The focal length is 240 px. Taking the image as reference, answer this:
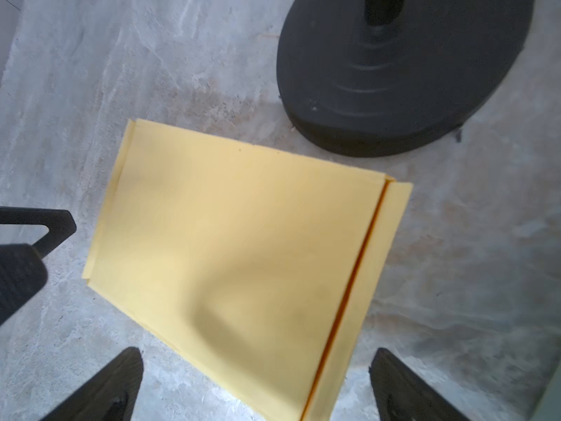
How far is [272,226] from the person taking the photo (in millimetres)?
108

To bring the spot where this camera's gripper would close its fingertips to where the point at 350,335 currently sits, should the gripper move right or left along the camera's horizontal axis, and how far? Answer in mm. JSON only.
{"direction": "right", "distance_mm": 40}

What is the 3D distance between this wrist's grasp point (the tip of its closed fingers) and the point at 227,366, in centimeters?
2.2

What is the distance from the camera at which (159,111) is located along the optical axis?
0.642ft

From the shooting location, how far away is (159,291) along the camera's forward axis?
0.379 feet

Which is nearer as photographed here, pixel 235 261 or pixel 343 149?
pixel 235 261

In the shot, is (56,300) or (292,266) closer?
(292,266)

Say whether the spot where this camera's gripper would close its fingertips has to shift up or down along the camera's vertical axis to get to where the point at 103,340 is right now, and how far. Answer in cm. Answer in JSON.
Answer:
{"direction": "down", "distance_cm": 4.7}

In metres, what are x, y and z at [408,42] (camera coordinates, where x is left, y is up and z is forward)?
(-0.058, 0.073, 0.125)

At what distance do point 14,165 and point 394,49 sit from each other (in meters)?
0.415

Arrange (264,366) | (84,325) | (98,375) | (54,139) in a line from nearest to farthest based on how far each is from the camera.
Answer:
(98,375) < (264,366) < (84,325) < (54,139)

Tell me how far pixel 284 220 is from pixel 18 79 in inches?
16.97

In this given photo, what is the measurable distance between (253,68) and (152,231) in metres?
0.126

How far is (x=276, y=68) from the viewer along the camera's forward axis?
16.7 cm

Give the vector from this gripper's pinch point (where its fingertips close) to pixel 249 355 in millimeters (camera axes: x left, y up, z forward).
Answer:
(2, -6, 13)

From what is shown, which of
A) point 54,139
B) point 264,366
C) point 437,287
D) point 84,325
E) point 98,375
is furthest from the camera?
point 54,139

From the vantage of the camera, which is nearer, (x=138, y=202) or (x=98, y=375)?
(x=98, y=375)

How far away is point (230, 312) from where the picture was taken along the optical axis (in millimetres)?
106

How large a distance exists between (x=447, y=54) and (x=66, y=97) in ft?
1.120

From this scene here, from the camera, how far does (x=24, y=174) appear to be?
0.830 feet

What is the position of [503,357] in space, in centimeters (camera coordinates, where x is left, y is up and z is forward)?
(-9.5, -5.9, 11.1)

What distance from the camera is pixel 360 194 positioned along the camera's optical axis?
101 mm

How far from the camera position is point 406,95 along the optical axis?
0.124 m

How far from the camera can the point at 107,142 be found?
8.33 inches

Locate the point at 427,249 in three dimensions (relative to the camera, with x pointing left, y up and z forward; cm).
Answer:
(-7.1, -1.9, 12.5)

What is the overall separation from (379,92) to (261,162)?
6.8 cm

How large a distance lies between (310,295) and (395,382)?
0.126ft
